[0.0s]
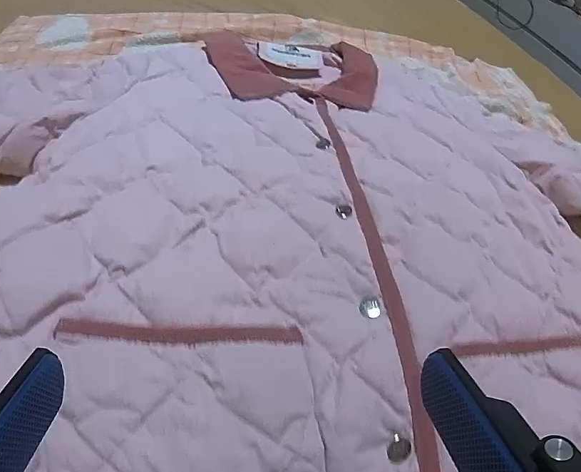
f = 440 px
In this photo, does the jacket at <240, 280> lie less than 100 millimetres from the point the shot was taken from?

no

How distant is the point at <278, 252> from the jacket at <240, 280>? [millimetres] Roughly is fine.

40 millimetres

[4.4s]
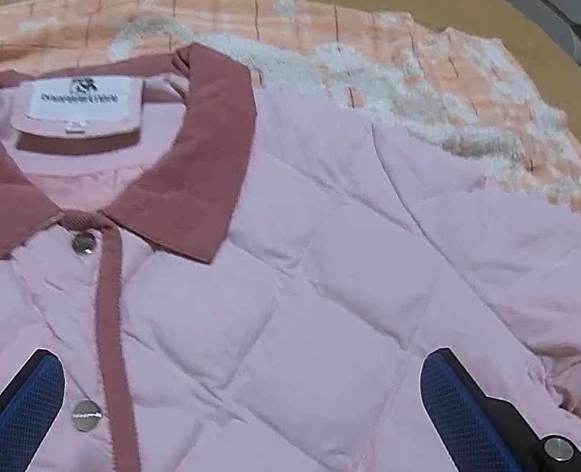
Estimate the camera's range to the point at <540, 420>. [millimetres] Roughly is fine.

200 millimetres

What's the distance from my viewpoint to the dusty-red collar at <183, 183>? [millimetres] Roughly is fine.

245 millimetres

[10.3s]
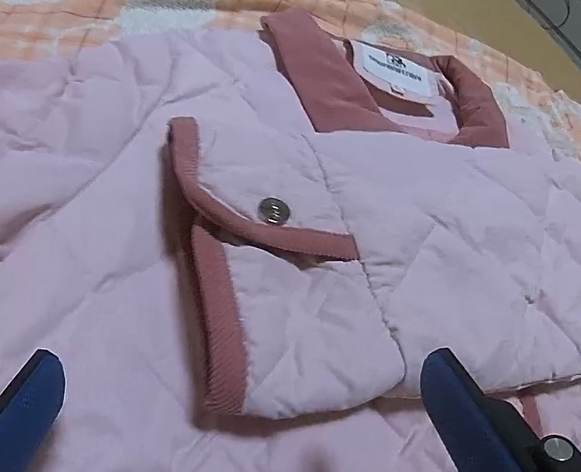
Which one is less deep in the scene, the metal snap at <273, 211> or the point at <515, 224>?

the metal snap at <273, 211>

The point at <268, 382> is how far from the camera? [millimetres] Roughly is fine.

142 millimetres

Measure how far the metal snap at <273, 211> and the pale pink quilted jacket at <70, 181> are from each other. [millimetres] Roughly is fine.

96 millimetres

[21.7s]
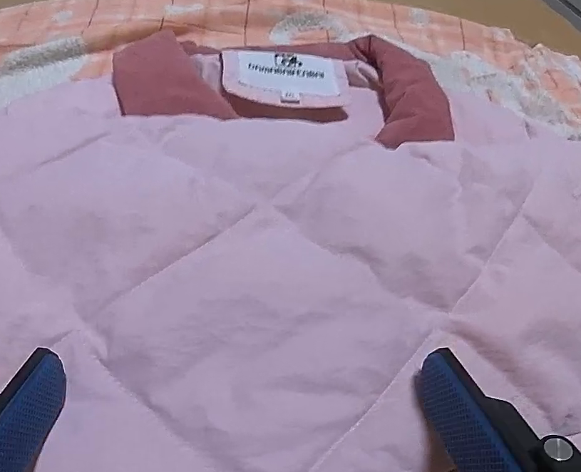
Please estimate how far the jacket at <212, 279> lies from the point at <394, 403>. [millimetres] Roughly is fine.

67 millimetres

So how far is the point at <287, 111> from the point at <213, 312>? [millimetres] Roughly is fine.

190 millimetres

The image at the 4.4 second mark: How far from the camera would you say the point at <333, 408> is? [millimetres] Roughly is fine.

197 millimetres

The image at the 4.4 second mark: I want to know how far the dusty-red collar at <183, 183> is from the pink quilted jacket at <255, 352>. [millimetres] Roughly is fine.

105 millimetres

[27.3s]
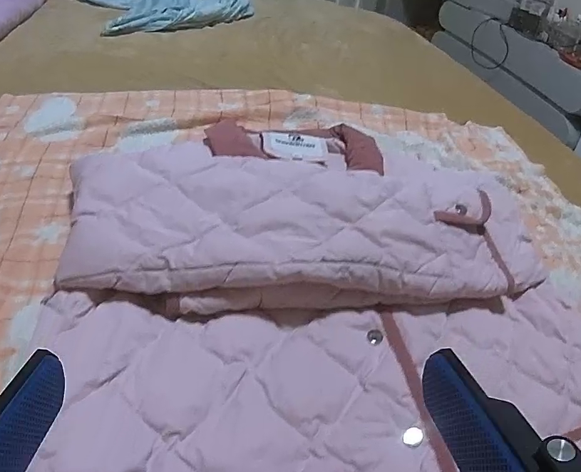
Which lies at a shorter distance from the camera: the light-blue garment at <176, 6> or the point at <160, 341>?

the point at <160, 341>

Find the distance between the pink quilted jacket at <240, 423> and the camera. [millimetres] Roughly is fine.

272 millimetres

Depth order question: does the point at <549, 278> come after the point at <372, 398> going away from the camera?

yes

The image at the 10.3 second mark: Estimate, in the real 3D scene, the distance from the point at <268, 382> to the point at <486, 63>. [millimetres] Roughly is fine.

541 millimetres

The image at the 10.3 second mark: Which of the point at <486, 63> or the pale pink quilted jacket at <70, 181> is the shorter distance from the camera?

the pale pink quilted jacket at <70, 181>

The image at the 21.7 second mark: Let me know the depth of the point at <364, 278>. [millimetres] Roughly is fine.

142 millimetres

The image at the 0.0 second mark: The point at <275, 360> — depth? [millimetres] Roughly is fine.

241 millimetres

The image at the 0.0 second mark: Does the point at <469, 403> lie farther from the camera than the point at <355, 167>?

no

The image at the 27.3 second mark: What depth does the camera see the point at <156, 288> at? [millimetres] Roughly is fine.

327 millimetres

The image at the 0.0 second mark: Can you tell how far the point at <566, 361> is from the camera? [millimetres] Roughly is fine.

287 millimetres

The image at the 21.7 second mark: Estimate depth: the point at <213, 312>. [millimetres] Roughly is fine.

127 millimetres

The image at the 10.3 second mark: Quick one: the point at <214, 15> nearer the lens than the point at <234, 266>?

no

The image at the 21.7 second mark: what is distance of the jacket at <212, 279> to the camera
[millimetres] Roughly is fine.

133 millimetres

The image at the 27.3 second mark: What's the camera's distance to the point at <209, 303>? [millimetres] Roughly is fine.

340 millimetres

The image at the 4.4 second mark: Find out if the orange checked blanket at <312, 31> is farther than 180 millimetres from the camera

yes

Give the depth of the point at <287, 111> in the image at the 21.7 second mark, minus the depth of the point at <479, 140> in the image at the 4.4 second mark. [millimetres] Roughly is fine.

-74 millimetres

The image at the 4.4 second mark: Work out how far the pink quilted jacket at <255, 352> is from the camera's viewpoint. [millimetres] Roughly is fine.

206 millimetres

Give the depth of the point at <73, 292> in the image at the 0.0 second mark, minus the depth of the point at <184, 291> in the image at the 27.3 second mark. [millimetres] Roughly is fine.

-90 millimetres

